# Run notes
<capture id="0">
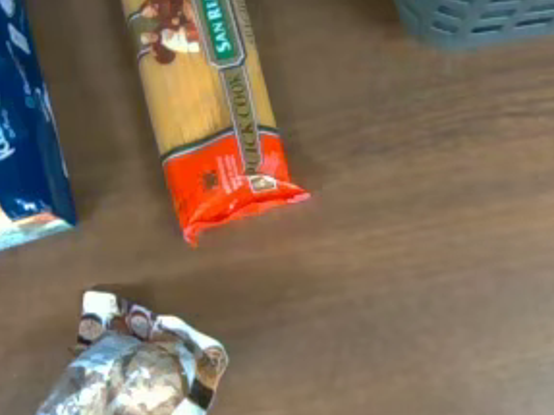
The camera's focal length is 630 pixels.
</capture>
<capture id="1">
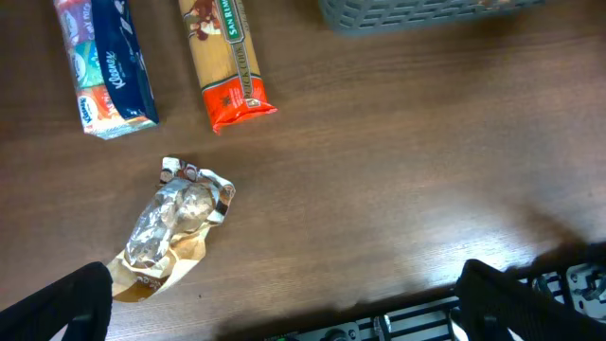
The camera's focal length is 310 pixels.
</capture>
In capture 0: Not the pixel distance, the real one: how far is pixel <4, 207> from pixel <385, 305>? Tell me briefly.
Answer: approx 24.9 centimeters
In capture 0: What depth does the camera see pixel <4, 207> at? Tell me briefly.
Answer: I'd estimate 39.9 centimeters.
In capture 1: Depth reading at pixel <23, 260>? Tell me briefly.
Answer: That's 39.2 centimeters.
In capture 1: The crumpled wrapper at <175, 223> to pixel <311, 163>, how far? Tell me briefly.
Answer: Estimated: 19.2 centimeters.
